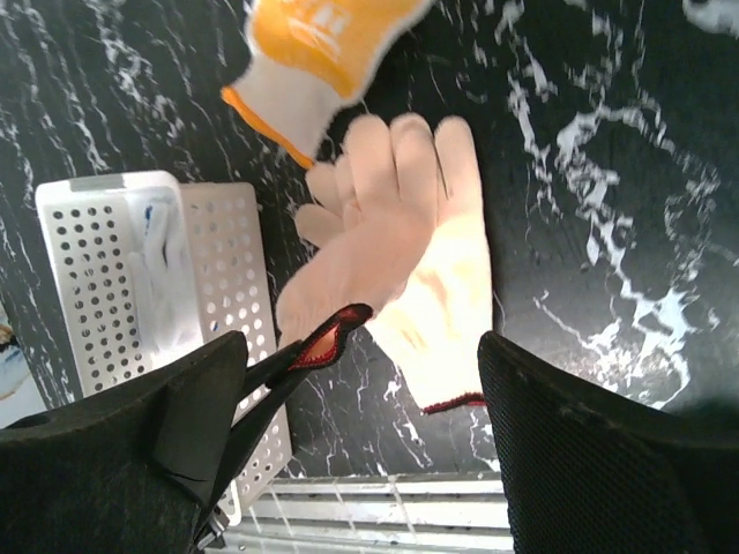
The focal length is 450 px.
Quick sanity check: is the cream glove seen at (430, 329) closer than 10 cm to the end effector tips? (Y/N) N
